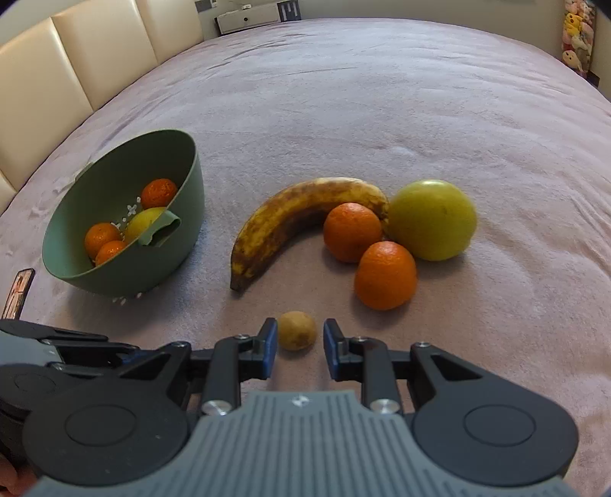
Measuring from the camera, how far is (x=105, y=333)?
217 millimetres

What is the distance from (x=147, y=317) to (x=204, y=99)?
48.9 cm

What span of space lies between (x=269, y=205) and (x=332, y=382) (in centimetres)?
14.1

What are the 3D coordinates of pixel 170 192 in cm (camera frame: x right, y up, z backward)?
(-14.0, 6.9, -27.9)

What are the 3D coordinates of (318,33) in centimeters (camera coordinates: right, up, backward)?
(5.9, 79.1, -78.6)

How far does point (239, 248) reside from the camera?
0.714 ft

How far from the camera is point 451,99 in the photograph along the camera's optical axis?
0.352 metres

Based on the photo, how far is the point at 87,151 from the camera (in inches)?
20.69

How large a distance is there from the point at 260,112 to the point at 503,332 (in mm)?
427

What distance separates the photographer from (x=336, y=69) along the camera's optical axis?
49.4cm

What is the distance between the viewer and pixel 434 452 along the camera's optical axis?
0.041 m

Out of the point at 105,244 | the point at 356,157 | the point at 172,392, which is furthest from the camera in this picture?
the point at 356,157

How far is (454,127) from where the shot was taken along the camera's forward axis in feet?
0.995

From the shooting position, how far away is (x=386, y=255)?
0.175 m

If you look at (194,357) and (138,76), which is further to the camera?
(138,76)

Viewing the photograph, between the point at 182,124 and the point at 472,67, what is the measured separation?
0.625m

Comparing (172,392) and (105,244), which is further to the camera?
(105,244)

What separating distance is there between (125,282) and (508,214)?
0.334 m

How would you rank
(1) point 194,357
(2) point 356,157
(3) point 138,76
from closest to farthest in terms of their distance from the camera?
(1) point 194,357
(2) point 356,157
(3) point 138,76

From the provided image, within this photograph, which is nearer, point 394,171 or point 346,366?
point 346,366

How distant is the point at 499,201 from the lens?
0.724 feet

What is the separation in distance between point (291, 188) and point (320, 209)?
30 millimetres

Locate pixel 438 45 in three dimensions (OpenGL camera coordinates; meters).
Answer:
(0.387, 0.602, -0.576)
